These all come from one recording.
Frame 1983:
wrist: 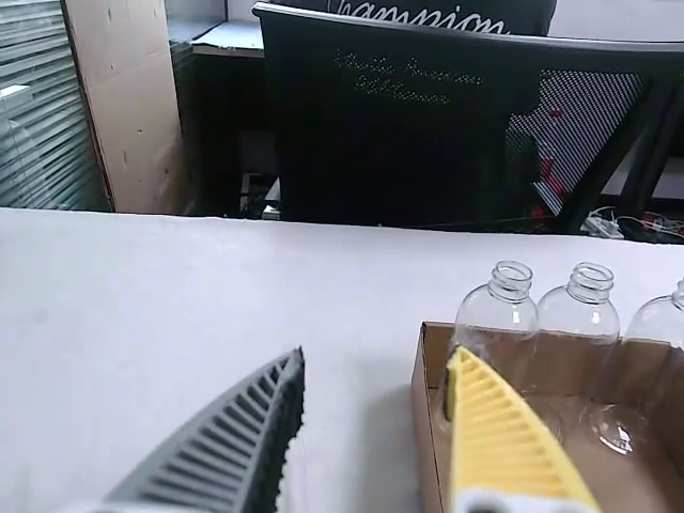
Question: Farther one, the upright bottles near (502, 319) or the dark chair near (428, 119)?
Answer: I think the dark chair.

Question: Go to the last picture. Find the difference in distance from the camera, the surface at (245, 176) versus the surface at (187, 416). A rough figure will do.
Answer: 1684 mm more distance.

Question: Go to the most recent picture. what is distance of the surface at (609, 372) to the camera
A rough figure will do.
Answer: It's 286 mm away.

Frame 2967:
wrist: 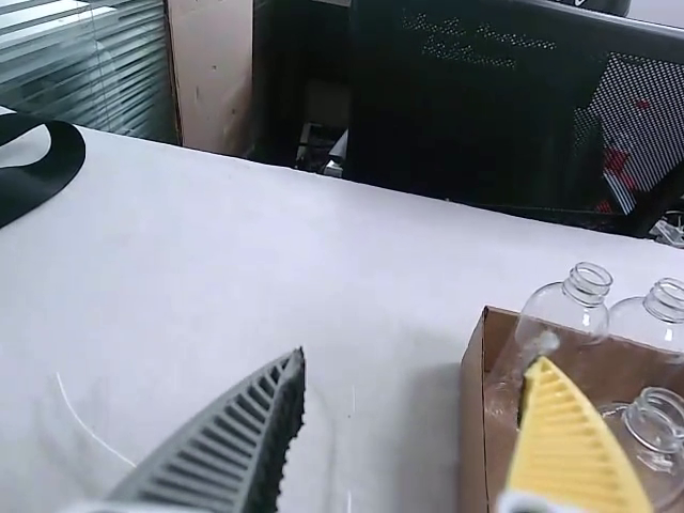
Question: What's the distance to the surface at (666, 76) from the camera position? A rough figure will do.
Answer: I'd say 590 mm.

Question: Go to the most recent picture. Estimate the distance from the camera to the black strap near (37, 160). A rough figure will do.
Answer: I'd say 540 mm.

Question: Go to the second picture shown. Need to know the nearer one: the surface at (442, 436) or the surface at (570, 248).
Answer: The surface at (442, 436) is the nearer one.

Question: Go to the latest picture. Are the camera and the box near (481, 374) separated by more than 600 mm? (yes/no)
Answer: No.

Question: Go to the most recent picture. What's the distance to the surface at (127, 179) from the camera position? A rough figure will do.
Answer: Maybe 543 mm.

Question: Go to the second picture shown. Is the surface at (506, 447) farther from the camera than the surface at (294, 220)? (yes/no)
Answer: No.

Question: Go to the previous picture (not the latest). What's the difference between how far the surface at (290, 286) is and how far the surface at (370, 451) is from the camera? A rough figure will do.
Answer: 134 mm.

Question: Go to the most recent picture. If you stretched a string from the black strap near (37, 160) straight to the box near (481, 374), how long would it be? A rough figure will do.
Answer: Approximately 520 mm.

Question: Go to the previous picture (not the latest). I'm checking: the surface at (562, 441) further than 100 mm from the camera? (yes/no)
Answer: Yes.

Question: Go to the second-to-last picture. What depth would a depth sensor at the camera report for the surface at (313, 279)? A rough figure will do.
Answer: Estimated at 418 mm.

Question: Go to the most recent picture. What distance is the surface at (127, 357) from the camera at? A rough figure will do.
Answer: Somewhere near 351 mm.

